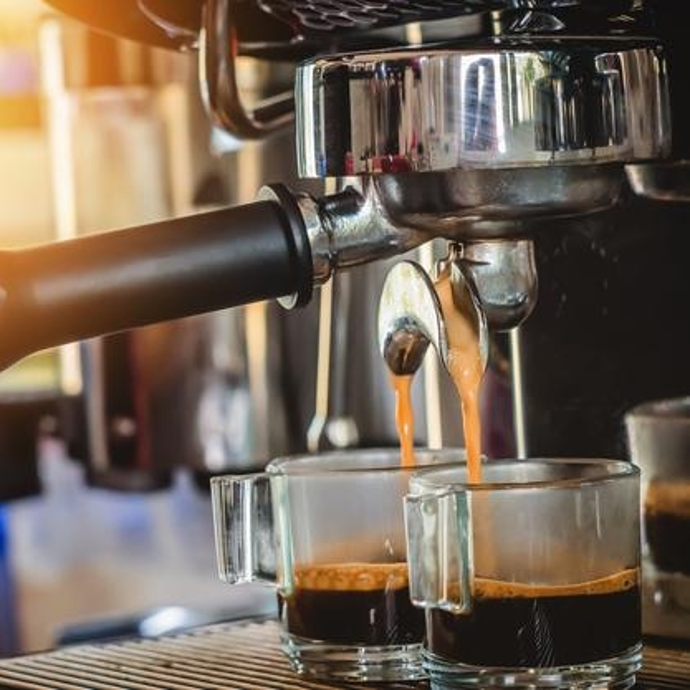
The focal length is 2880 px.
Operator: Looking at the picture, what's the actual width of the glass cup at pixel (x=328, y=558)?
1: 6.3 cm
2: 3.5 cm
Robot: 1
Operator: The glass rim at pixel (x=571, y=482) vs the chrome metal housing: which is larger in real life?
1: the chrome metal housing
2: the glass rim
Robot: 1
